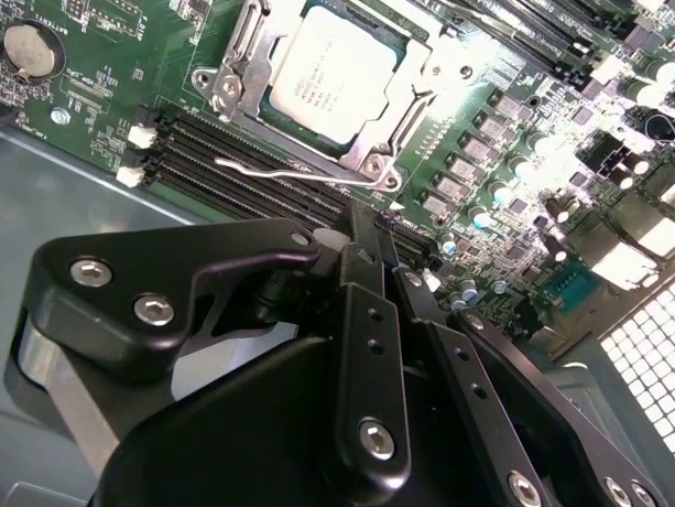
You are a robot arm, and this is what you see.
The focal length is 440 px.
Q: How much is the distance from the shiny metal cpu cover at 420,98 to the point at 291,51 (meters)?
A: 0.055
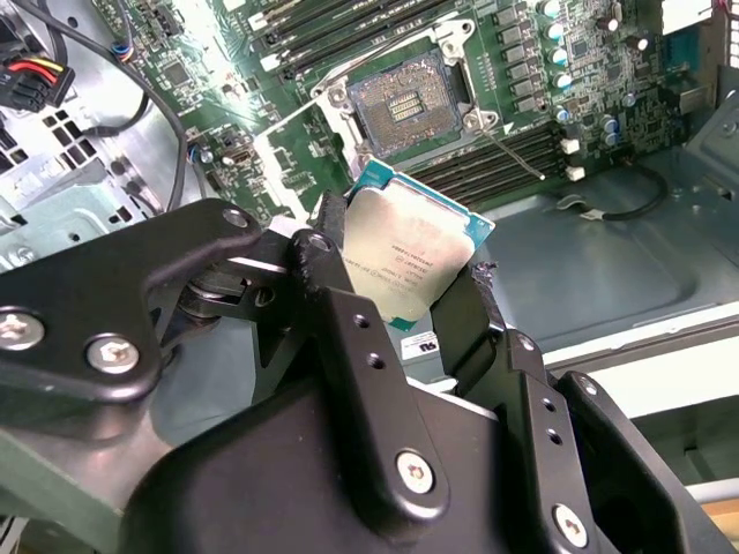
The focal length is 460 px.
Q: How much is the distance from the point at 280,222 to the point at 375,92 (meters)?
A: 0.182
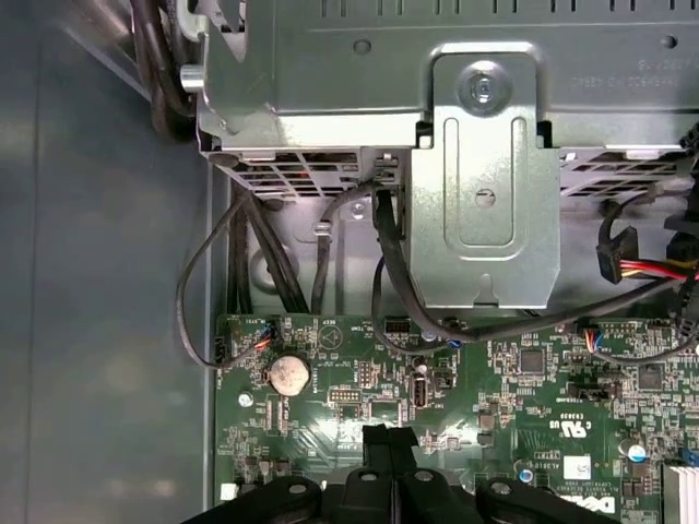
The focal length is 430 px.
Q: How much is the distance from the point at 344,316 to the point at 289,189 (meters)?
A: 0.070
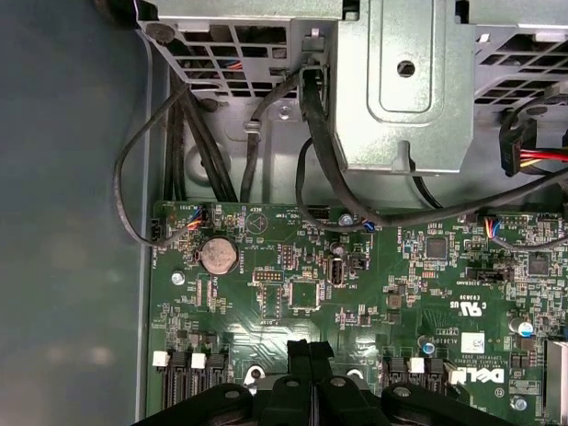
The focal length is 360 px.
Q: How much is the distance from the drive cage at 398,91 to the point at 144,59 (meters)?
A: 0.142
